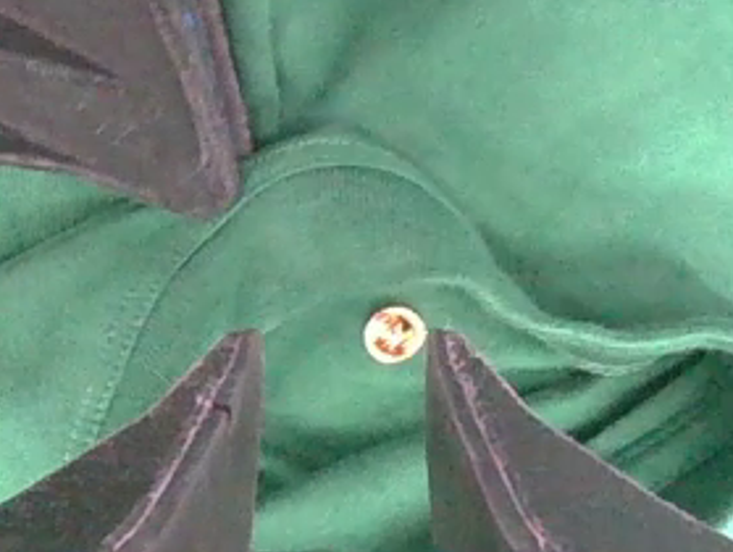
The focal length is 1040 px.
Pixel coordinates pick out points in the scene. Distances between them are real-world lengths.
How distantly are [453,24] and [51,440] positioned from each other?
10.2 centimetres

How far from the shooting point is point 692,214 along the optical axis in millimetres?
204

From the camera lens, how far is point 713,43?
18.9 cm

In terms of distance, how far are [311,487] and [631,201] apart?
0.086 m

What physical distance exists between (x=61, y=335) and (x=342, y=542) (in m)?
0.073

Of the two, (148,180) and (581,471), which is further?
(148,180)

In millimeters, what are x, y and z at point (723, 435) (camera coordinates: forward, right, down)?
(213, 73, 32)

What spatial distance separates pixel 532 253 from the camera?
0.208 metres

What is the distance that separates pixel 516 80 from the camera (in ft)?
0.631

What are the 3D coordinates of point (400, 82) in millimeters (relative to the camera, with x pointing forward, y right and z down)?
(192, 6, -36)

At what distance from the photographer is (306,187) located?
0.191 m

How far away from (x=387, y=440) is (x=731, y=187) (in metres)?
0.086

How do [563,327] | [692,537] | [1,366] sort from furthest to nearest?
[563,327] → [1,366] → [692,537]

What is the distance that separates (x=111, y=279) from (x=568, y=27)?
9.6 cm

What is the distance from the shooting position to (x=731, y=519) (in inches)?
7.99

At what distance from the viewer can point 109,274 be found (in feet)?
0.619

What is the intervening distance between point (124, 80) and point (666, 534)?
4.36 inches

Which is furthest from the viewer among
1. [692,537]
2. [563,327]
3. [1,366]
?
[563,327]

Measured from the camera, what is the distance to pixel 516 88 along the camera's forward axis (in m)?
0.193

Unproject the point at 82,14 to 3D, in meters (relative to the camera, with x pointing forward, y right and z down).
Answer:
(0.145, -0.041, -0.038)

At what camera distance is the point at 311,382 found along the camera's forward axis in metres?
0.213

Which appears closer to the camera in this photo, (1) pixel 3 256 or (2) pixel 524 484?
(2) pixel 524 484

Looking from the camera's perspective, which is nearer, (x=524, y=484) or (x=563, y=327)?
(x=524, y=484)
